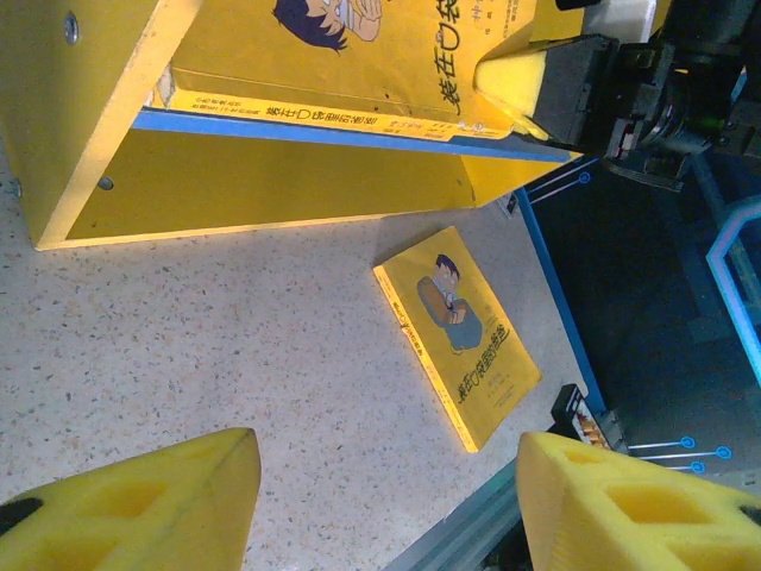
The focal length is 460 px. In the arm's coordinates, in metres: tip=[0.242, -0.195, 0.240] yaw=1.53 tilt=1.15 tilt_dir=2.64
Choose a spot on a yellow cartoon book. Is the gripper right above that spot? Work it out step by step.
Yellow cartoon book: pixel (479, 368)
Going straight down, the gripper lands at: (81, 497)
Gap right in the picture ≈ 0.338 m
Gap up in the picture ≈ 0.143 m
Picture right, in the arm's axes = (cos(yaw), sin(yaw)) = (cos(1.53), sin(1.53)) = (0.041, 0.999)
Picture up, in the arm's axes = (-sin(yaw), cos(yaw)) = (-0.999, 0.041)
Move = gap right × picture right + gap up × picture up = 0.338 × (0.041, 0.999) + 0.143 × (-0.999, 0.041) = (-0.129, 0.344) m
Target = tip + move = (0.242, -0.195) + (-0.129, 0.344) = (0.113, 0.149) m
Length of the move = √((-0.129)² + 0.344²) = 0.367 m
Lined up (within 0.02 m)? 0.367 ≥ 0.02, so no
